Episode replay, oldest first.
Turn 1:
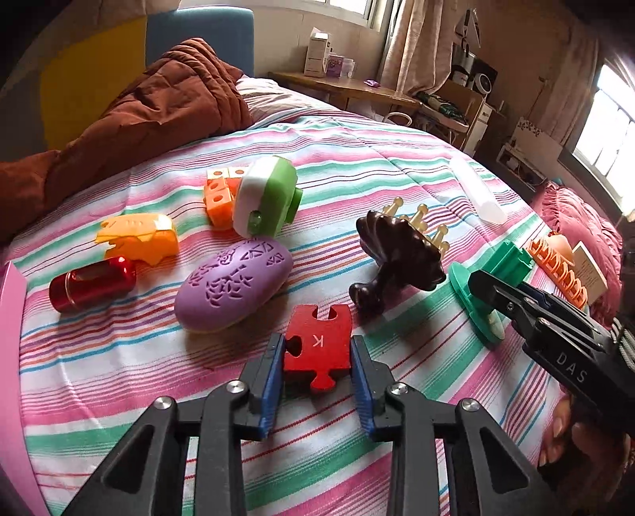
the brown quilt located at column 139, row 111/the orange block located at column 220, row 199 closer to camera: The orange block
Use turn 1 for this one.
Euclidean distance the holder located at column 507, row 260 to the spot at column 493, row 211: 0.18 m
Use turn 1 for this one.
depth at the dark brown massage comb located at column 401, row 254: 0.13 m
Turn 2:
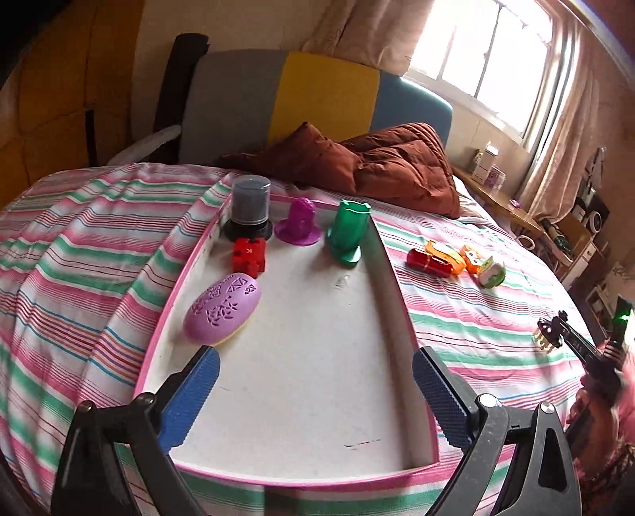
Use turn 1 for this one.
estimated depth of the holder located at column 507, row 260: 0.12 m
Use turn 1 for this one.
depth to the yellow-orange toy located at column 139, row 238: 0.13 m
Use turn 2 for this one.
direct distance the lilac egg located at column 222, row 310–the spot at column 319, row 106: 0.90 m
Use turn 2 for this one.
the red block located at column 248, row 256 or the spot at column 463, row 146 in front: The red block located at column 248, row 256
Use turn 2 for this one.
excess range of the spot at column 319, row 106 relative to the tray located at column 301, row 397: 0.60 m
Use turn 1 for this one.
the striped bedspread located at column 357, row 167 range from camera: 0.27 m
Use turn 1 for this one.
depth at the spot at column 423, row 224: 0.13 m
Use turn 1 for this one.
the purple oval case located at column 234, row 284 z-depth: 0.12 m
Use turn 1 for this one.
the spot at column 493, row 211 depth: 0.25 m
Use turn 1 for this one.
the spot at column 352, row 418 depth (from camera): 0.11 m
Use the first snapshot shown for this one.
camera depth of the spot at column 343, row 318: 0.12 m
